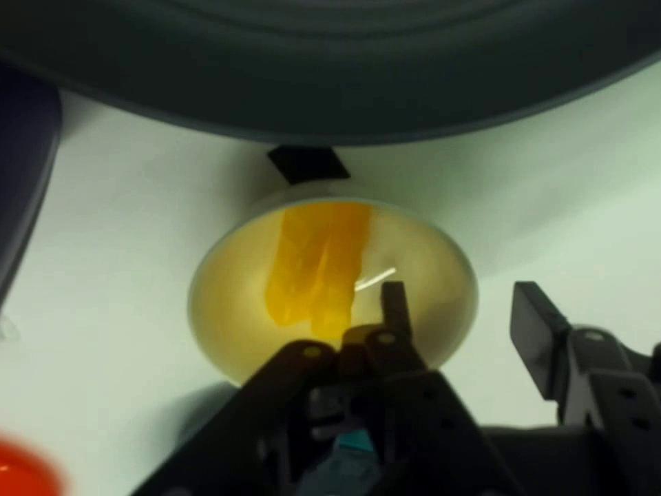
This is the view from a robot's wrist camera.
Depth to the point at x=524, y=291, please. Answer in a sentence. The scene depth at the point at x=524, y=291 is 0.155 meters.
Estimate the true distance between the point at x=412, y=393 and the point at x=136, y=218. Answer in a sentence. The distance from the point at x=412, y=393 to the point at x=136, y=218 is 0.111 meters.
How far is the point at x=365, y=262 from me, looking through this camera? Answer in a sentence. From the lens, the point at x=365, y=262 is about 0.168 meters away.
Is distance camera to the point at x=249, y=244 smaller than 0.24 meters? yep
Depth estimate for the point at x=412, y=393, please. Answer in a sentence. The point at x=412, y=393 appears at a camera distance of 0.097 meters.
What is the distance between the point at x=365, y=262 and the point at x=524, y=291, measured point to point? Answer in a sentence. The estimated distance from the point at x=524, y=291 to the point at x=365, y=262 is 0.051 meters.
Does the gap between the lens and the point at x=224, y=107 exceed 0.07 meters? yep
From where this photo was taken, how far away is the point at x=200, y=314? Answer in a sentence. In camera coordinates, the point at x=200, y=314 has a depth of 0.147 meters.
